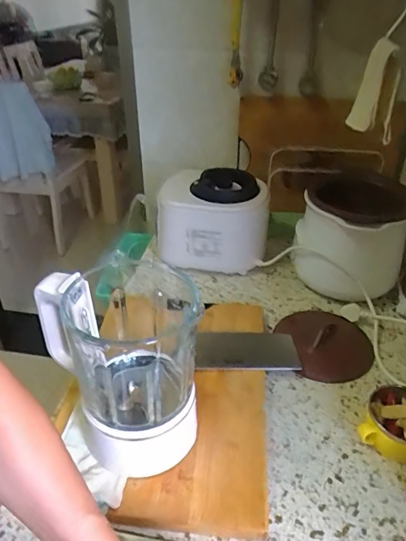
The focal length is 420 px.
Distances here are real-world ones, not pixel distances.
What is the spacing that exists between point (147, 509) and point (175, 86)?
885 mm

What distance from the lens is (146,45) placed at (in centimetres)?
98.0

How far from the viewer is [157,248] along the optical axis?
0.909 m

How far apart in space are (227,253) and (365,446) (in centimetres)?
43.6

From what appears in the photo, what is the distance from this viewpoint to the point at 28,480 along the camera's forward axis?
0.348 meters

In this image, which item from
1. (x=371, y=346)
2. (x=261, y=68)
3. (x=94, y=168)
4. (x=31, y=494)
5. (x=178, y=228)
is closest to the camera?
(x=31, y=494)

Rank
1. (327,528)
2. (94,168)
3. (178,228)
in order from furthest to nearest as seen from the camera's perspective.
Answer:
1. (94,168)
2. (178,228)
3. (327,528)

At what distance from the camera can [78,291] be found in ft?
1.605

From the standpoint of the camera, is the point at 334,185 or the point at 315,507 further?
the point at 334,185

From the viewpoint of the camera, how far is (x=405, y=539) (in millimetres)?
486

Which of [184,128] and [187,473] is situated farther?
[184,128]

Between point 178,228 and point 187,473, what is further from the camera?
point 178,228

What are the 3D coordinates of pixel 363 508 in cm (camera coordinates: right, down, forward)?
(19.6, 29.0, 51.3)

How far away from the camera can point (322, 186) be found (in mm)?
970

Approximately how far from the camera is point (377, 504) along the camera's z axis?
51.8cm

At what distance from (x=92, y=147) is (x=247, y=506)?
2336 millimetres

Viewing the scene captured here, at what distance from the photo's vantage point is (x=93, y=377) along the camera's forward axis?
0.475 m

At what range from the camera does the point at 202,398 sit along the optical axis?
62.4 cm

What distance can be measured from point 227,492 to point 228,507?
0.017 m

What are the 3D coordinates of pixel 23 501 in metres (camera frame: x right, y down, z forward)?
(-0.148, 0.191, 0.347)

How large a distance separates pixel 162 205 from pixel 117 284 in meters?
0.182

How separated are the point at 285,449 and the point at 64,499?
330 millimetres

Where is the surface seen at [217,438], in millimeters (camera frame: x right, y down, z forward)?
(19, 225, 563)
